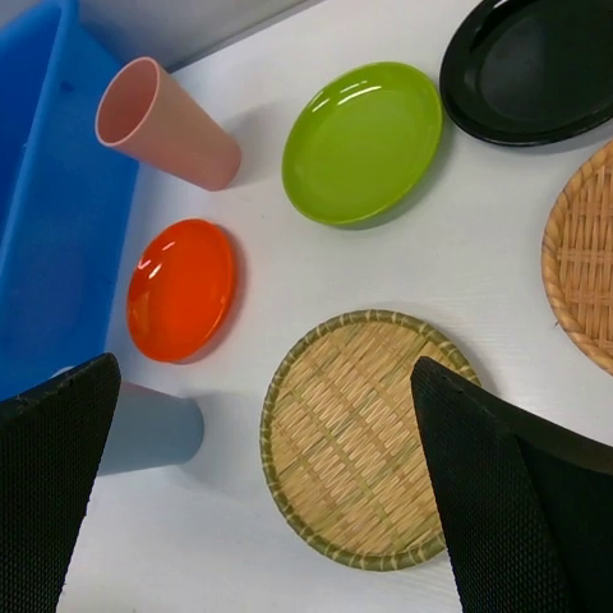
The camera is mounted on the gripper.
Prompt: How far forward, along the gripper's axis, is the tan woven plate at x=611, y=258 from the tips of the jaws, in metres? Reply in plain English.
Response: I'd say 0.133 m.

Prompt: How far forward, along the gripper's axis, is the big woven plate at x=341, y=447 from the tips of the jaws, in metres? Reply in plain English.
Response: I'd say 0.077 m.

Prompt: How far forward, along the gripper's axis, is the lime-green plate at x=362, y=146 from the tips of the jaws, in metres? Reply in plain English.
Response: I'd say 0.304 m.

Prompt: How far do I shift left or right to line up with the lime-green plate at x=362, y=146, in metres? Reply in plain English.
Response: Looks like 0.072 m to the right.

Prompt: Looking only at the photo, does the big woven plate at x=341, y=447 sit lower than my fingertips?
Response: Yes.

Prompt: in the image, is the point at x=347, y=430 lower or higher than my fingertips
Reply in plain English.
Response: In the image, the point at x=347, y=430 appears lower than the fingertips.

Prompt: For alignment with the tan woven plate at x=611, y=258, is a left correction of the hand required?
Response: No.

